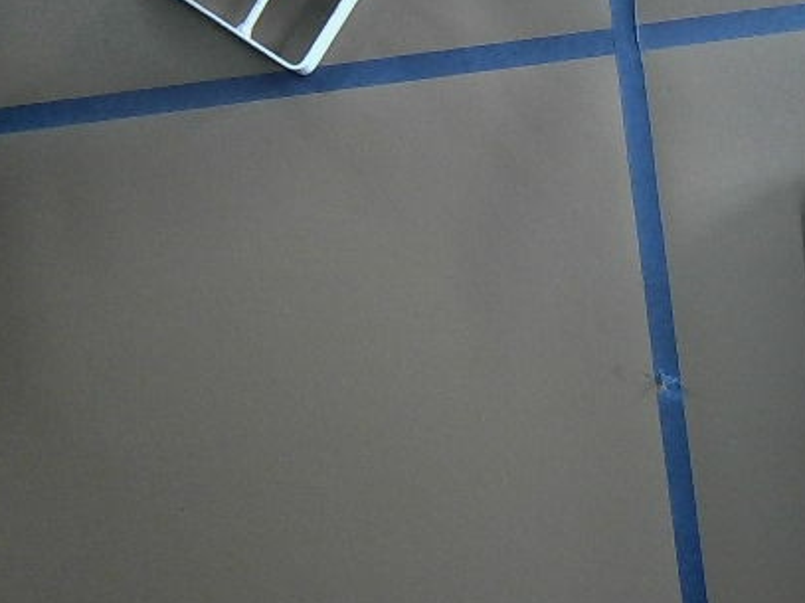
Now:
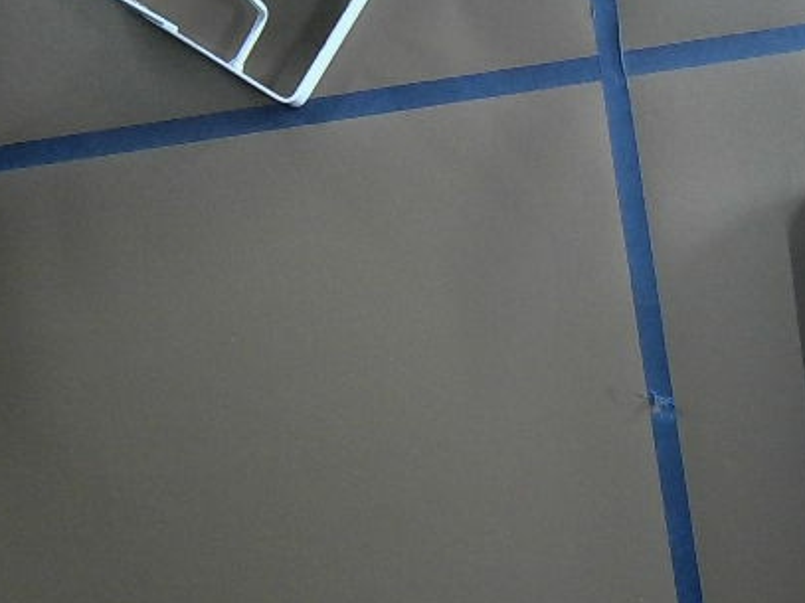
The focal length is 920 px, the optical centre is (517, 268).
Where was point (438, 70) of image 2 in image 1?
[449, 39]
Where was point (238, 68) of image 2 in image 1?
[246, 33]
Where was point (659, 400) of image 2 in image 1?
[666, 380]
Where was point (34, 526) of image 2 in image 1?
[32, 494]
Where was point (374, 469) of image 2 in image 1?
[377, 443]
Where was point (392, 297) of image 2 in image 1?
[399, 270]
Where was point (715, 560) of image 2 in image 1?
[718, 541]
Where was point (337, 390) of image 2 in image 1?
[341, 363]
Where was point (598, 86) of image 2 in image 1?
[612, 59]
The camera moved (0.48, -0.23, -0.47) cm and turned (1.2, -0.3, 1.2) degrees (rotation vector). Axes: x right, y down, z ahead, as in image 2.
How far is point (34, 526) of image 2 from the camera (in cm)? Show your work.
Match in image 1: (32, 494)
Lens distortion: small
With the camera's turn undone = (32, 494) rotated by (-1.2, 0.3, -1.2) degrees = (41, 524)
Parallax in x = 41 - 34 = 7 px, too small to triangulate
Depth by eye: about 36.1 cm
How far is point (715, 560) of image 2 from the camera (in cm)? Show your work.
Match in image 1: (718, 541)
Lens distortion: small
With the camera's turn undone = (718, 541) rotated by (-1.2, 0.3, -1.2) degrees = (730, 558)
Parallax in x = 730 - 715 = 15 px
Pixels from centre = 730 - 517 = 213 px
Depth = (focal length * move right - pixels from centre * move ahead) / parallax = (920 * 0.48 - 213 * (-0.47)) / 15 = (441.6 - (-100.11)) / 15 = 541.71 / 15 = 36.1 cm
